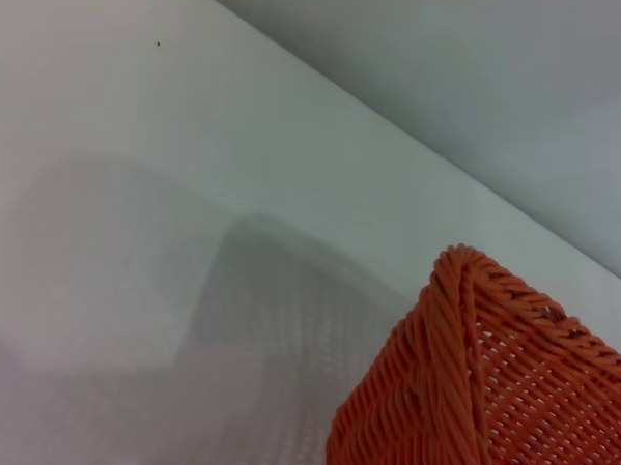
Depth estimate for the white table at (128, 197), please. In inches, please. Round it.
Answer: roughly 11 inches
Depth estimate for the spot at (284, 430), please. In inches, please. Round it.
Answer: roughly 12 inches
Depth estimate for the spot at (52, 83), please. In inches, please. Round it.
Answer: roughly 11 inches
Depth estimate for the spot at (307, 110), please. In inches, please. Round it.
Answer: roughly 15 inches
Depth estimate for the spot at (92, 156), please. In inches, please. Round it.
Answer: roughly 11 inches
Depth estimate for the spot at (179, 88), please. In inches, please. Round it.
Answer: roughly 13 inches
